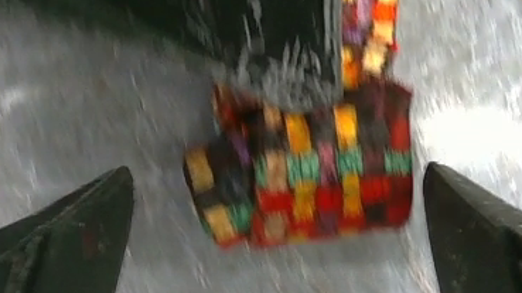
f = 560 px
<question>How far to the side of the end effector does the fabric at (324,173) lie? (Unit: millimeters) Roughly is fine.</question>
<answer>right: 11 millimetres</answer>
<question>Estimate the camera's range to the fabric at (324,173).
(1) 125 millimetres (2) 14 millimetres (3) 30 millimetres (4) 61 millimetres</question>
<answer>1</answer>
